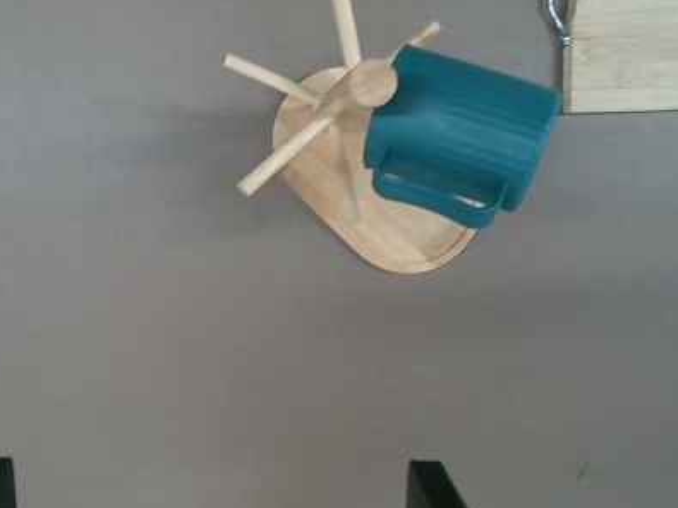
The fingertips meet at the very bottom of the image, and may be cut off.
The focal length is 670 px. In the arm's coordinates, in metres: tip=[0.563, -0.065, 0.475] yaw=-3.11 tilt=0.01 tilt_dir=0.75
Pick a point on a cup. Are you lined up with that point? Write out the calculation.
Cup: at (455, 146)
Where the gripper would land: (245, 267)
Error right in the image ~ 0.126 m
Error up in the image ~ 0.097 m
Image right, in the arm's axes = (cos(yaw), sin(yaw)) = (cos(-3.11), sin(-3.11)) = (-1.000, -0.032)
Image up, in the arm's axes = (-sin(yaw), cos(yaw)) = (0.032, -1.000)
Move = error right * image right + error up * image up = 0.126 * (-1.000, -0.032) + 0.097 * (0.032, -1.000) = (-0.123, -0.101) m
New position = tip + move = (0.563, -0.065) + (-0.123, -0.101) = (0.440, -0.166) m
Length of the move = sqrt((-0.123)**2 + (-0.101)**2) = 0.159 m
Lined up (within 0.02 m)? 0.159 >= 0.02, so no
